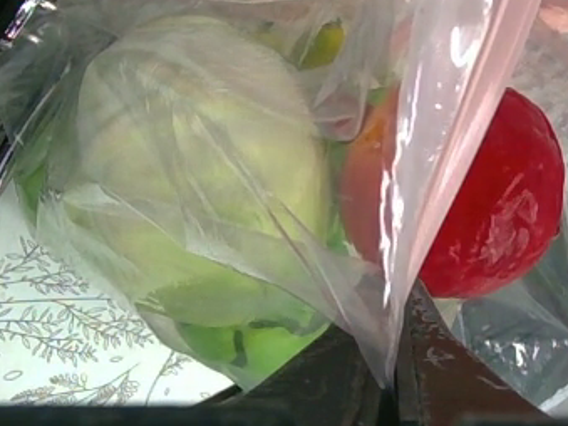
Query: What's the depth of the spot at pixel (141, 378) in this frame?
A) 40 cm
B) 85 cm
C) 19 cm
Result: A) 40 cm
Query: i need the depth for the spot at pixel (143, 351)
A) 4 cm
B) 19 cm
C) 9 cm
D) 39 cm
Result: D) 39 cm
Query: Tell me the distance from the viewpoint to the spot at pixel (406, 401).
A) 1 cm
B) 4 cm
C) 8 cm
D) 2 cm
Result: C) 8 cm
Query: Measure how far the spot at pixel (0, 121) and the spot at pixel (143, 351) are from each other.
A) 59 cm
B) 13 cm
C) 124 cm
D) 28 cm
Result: B) 13 cm
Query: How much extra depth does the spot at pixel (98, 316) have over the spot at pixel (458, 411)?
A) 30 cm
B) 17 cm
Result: A) 30 cm
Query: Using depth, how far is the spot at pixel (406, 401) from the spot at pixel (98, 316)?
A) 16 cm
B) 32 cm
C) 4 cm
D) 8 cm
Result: B) 32 cm
